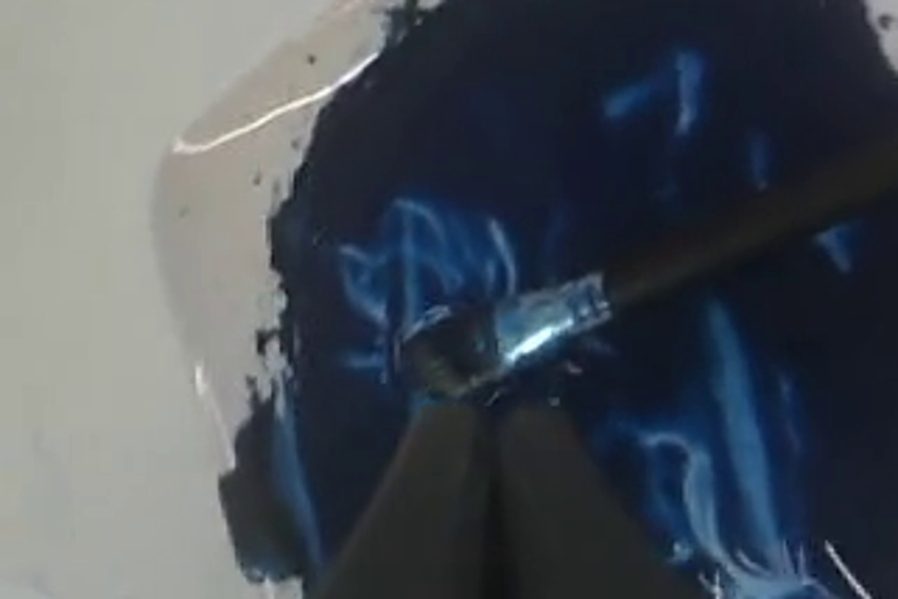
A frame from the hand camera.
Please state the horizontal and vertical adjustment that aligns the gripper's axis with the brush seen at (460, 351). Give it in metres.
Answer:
0.001 metres to the left, 0.098 metres down
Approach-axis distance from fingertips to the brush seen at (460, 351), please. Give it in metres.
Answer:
~0.208 metres
